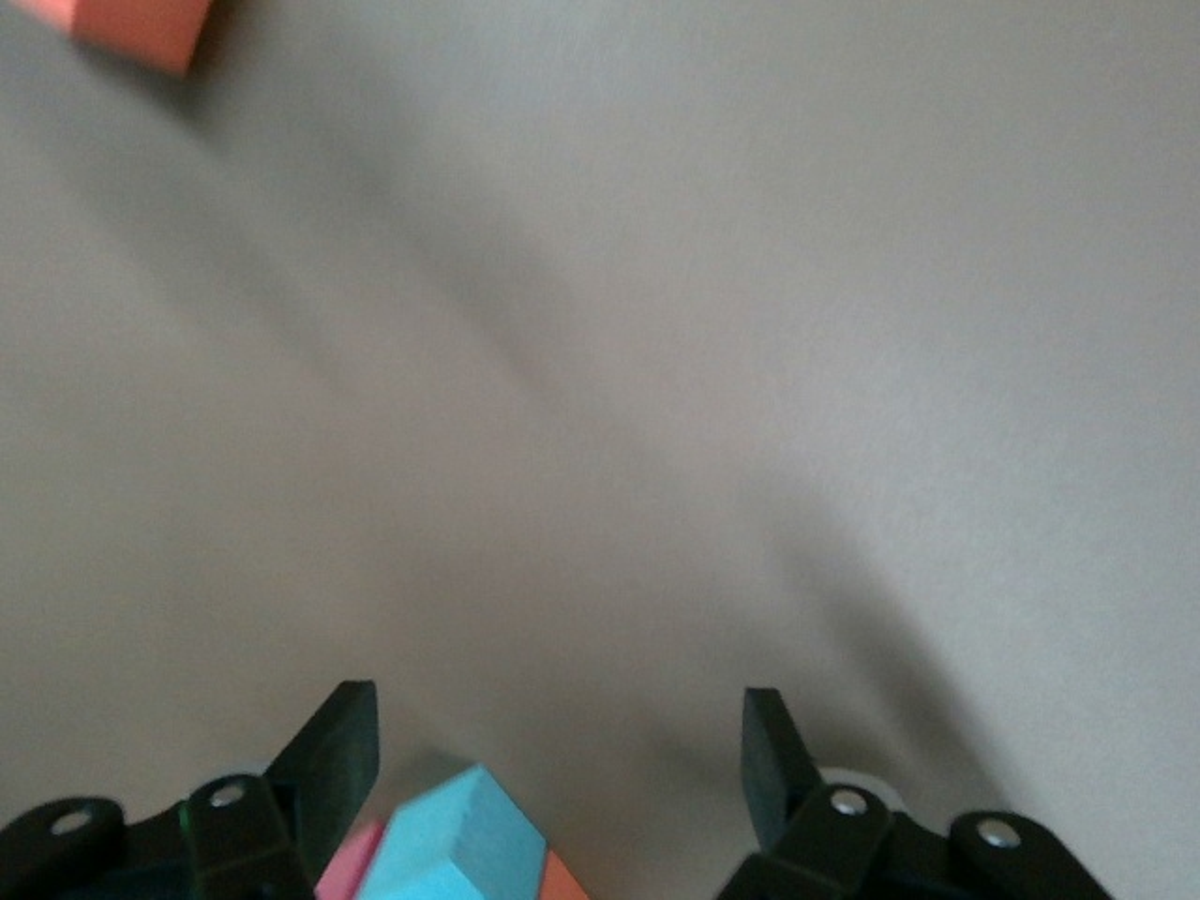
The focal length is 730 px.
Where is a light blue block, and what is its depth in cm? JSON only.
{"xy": [460, 842], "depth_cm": 32.9}
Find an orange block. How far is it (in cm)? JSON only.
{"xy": [156, 32], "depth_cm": 26.7}
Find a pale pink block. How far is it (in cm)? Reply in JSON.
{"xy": [347, 867], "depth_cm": 37.0}
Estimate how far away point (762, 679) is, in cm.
35.0
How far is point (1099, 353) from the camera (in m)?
0.30
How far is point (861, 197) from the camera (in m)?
0.29
